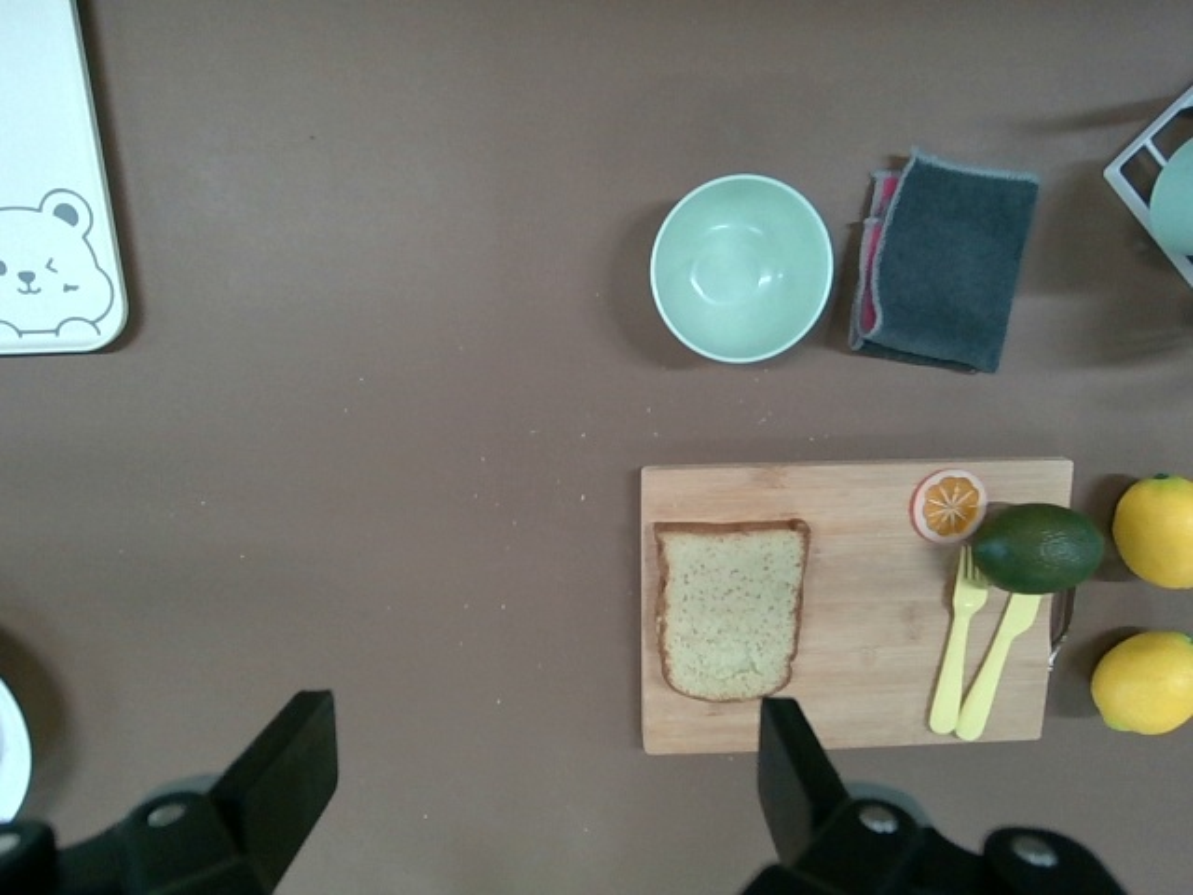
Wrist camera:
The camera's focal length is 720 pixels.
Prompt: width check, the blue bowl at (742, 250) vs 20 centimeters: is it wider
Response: nope

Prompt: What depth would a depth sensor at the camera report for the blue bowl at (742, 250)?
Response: Relative to the camera, the blue bowl at (742, 250) sits at a depth of 50 centimeters.

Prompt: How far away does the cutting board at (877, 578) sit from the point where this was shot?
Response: Measured from the camera, the cutting board at (877, 578) is 56 centimeters away.

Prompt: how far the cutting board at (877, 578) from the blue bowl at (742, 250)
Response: The segment joining the cutting board at (877, 578) and the blue bowl at (742, 250) has a length of 27 centimeters.

